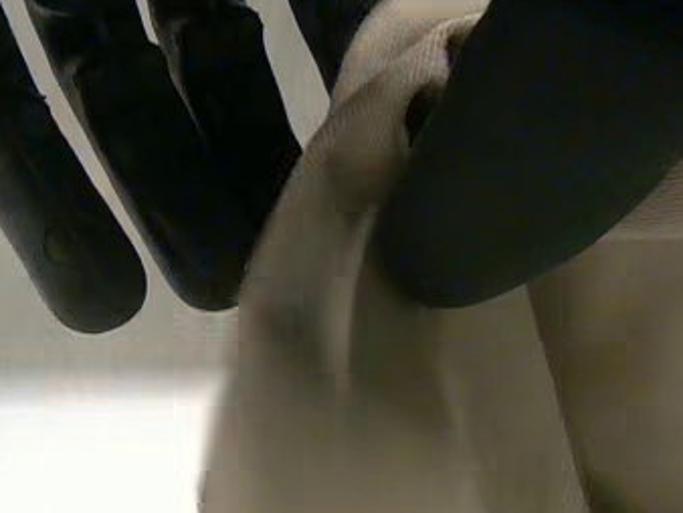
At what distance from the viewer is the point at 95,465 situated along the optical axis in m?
0.552

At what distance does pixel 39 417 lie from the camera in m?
0.609

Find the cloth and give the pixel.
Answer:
(566, 493)

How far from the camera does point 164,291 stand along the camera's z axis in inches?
25.77

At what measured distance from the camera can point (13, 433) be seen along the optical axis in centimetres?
58.1

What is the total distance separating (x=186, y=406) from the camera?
656 millimetres

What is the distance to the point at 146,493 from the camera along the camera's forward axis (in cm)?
52.3
